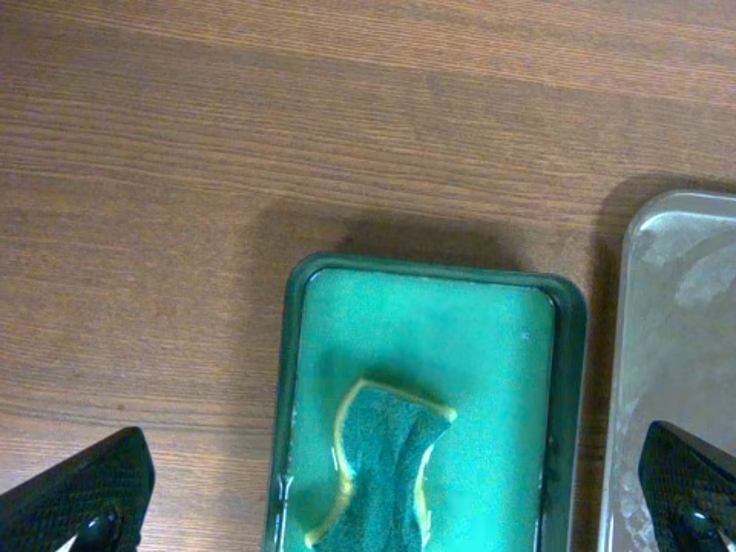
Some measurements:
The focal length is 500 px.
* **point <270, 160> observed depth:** 0.354 metres
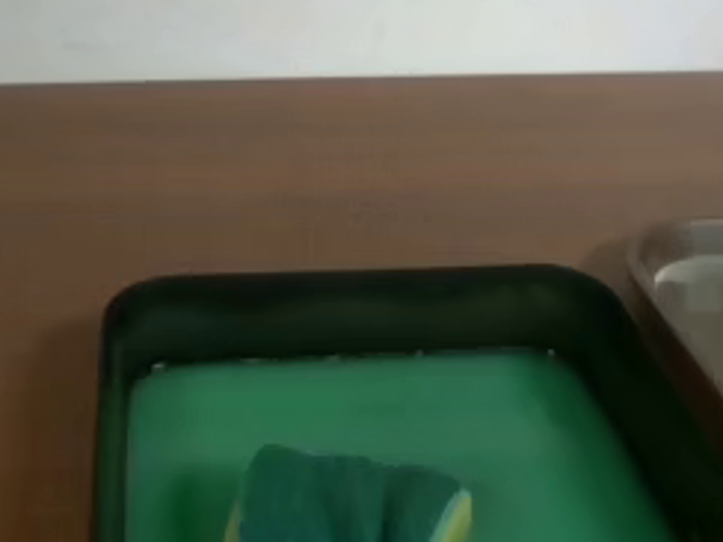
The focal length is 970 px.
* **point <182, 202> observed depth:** 0.482 metres
